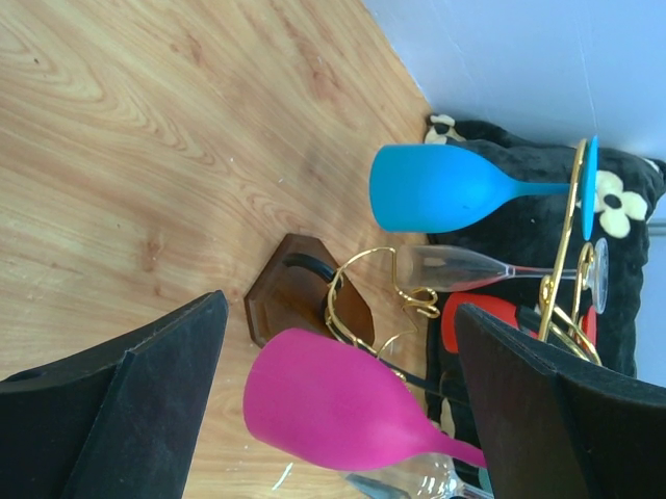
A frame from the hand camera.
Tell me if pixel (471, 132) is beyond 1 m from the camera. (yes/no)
no

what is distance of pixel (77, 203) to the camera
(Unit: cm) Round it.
29 cm

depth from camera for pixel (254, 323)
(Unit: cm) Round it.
40 cm

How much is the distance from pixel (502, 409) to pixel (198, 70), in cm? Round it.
36 cm

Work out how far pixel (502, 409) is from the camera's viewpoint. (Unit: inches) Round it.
4 in

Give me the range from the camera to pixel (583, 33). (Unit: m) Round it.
0.51 m

